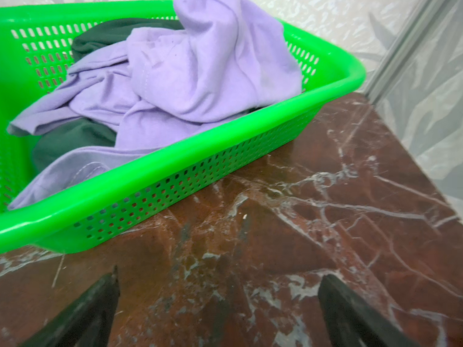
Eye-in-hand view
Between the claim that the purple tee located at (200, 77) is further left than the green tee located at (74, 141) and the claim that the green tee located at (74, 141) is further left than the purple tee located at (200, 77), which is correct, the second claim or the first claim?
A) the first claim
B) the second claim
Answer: B) the second claim
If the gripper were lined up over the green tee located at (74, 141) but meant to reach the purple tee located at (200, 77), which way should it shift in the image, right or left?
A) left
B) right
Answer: B) right
